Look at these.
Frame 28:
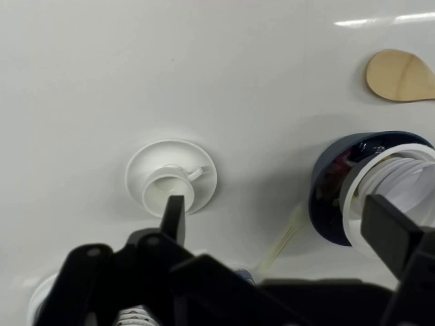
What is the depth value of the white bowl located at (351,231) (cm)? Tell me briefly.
It's 41.8 cm away.

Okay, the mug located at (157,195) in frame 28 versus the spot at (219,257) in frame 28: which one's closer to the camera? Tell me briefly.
The mug located at (157,195) in frame 28, it seems.

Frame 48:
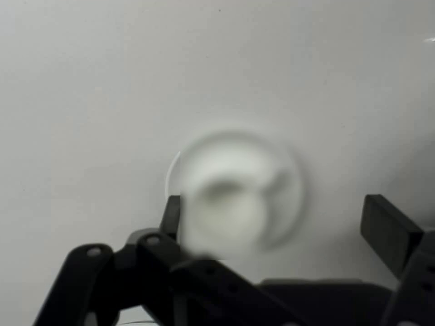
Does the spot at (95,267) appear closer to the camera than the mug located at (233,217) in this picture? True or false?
True.

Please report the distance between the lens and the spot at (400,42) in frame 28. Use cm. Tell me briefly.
40.1 cm or so.

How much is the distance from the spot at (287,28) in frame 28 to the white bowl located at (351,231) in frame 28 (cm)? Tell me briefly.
I get 25.6 cm.

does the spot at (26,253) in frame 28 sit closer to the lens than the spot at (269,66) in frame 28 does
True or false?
False.

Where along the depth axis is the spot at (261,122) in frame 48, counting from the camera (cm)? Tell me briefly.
That's 28.5 cm.

